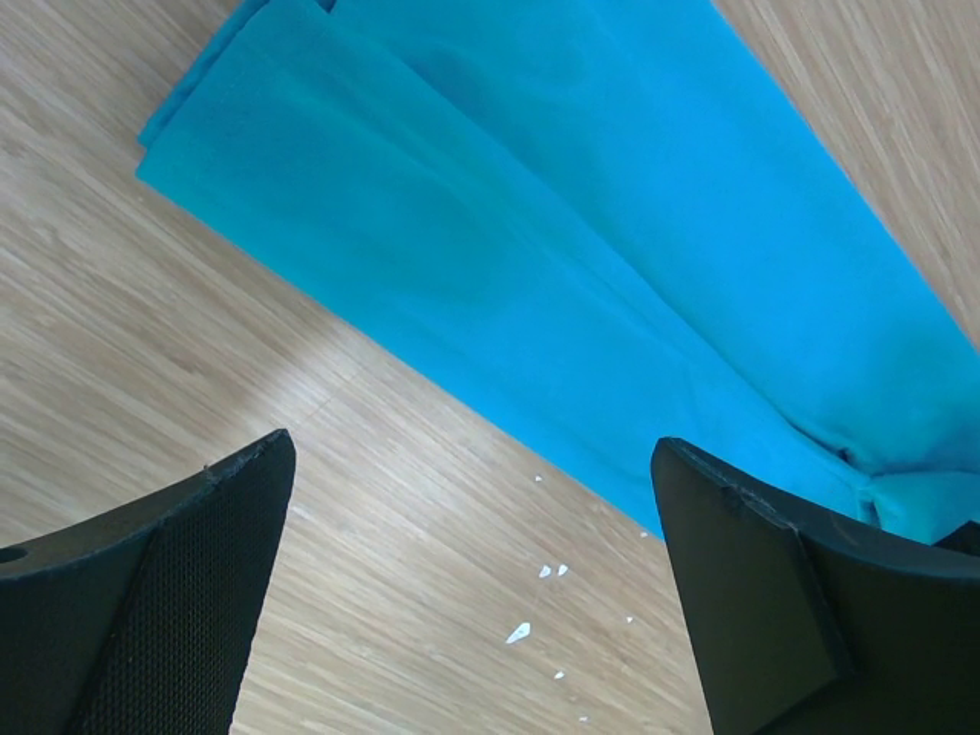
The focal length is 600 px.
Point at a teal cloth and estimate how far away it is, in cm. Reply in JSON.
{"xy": [570, 202], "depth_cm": 26.7}
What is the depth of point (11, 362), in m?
0.222
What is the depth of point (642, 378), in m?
0.306
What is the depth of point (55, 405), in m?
0.231
